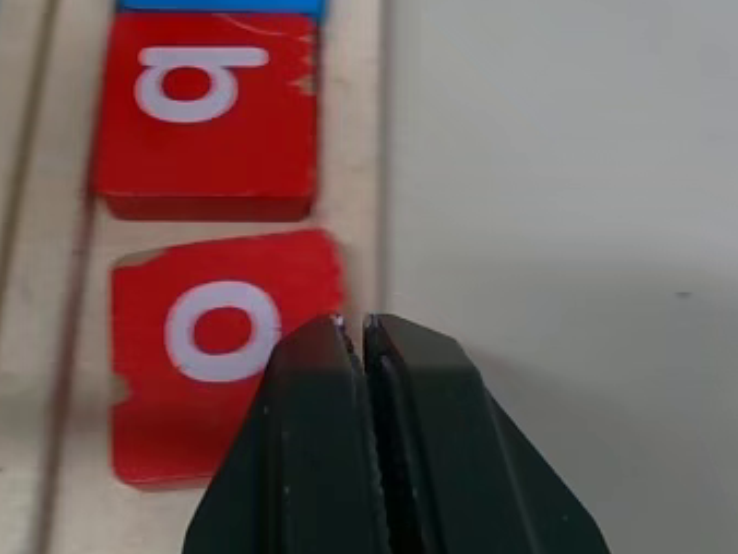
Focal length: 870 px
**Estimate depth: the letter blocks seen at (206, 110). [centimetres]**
About 12.3 cm.

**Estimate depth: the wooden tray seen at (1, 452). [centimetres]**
About 11.2 cm.

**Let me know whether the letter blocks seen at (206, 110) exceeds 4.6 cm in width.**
No.

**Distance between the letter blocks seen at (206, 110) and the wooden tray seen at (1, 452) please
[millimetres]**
About 54 mm.

